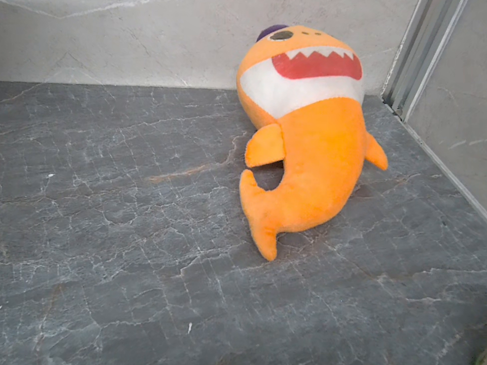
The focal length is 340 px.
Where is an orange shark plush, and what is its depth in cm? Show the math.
Pixel: (299, 72)
Edge pixels: (246, 150), (363, 118)
Apparent size = sqrt((363 - 246)^2 + (150 - 118)^2) = 121 px
True size: about 9.9 cm
Depth = focal length * true size / apparent size = 340 * 9.9 / 121 = 27.8 cm
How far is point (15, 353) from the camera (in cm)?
18.2
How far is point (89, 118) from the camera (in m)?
0.34
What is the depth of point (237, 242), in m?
0.25
